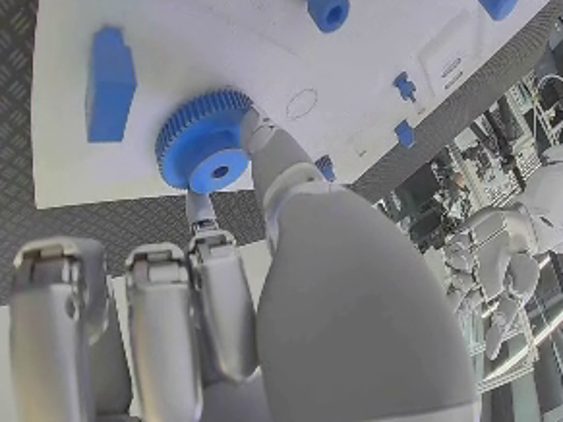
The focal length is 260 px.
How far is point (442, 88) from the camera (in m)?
0.242
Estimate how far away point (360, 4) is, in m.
0.115
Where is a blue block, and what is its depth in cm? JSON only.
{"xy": [111, 80], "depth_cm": 6.2}
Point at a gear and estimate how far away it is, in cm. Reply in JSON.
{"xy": [209, 142], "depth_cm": 12.5}
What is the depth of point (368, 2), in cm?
11.5
